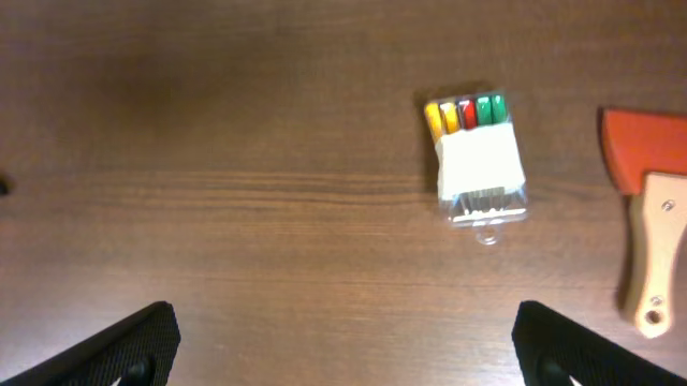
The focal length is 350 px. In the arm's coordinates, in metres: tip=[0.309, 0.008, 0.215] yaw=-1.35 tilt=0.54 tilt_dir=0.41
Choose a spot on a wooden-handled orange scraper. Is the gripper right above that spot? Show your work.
Wooden-handled orange scraper: at (642, 137)
Spot straight below the gripper: (369, 254)
Offset right in the picture ≈ 0.229 m
Offset up in the picture ≈ 0.101 m
Picture right, in the arm's axes = (cos(yaw), sin(yaw)) = (cos(-1.35), sin(-1.35)) = (0.219, -0.976)
Picture up, in the arm's axes = (-sin(yaw), cos(yaw)) = (0.976, 0.219)
Move = offset right × picture right + offset up × picture up = 0.229 × (0.219, -0.976) + 0.101 × (0.976, 0.219) = (0.149, -0.201) m
Target = tip + move = (0.309, 0.008) + (0.149, -0.201) = (0.458, -0.193) m
Distance to move = √(0.149² + (-0.201)²) = 0.250 m
Lined up (within 0.02 m)? 0.250 ≥ 0.02, so no
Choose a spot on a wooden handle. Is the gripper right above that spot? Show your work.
Wooden handle: at (657, 207)
Spot straight below the gripper: (369, 254)
Offset right in the picture ≈ 0.231 m
Offset up in the picture ≈ 0.042 m
Picture right, in the arm's axes = (cos(yaw), sin(yaw)) = (cos(-1.35), sin(-1.35)) = (0.219, -0.976)
Picture up, in the arm's axes = (-sin(yaw), cos(yaw)) = (0.976, 0.219)
Move = offset right × picture right + offset up × picture up = 0.231 × (0.219, -0.976) + 0.042 × (0.976, 0.219) = (0.092, -0.216) m
Target = tip + move = (0.309, 0.008) + (0.092, -0.216) = (0.401, -0.208) m
Distance to move = √(0.092² + (-0.216)²) = 0.235 m
Lined up (within 0.02 m)? 0.235 ≥ 0.02, so no
